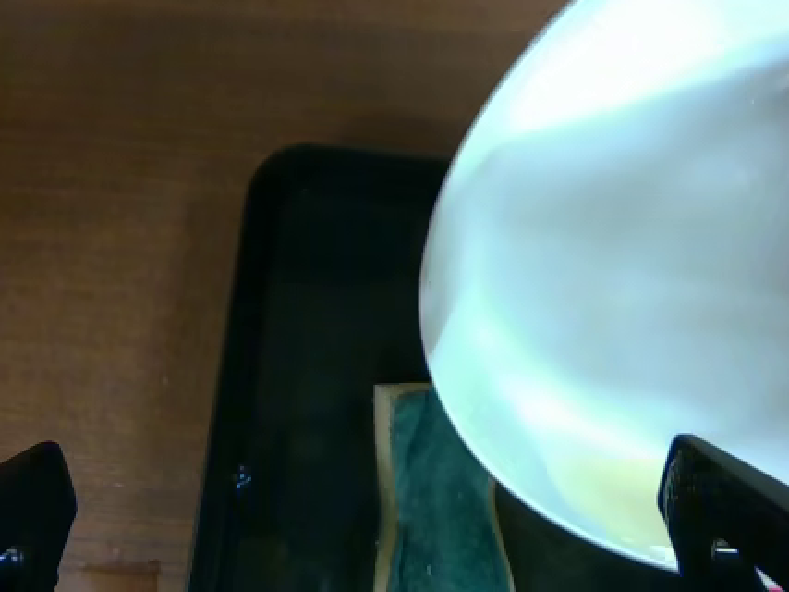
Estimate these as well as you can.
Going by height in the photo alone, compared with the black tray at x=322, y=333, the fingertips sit lower.
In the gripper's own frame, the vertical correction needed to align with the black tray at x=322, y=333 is 0.08 metres down.
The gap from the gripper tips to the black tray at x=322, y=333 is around 0.18 metres.
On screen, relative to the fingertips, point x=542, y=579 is lower.
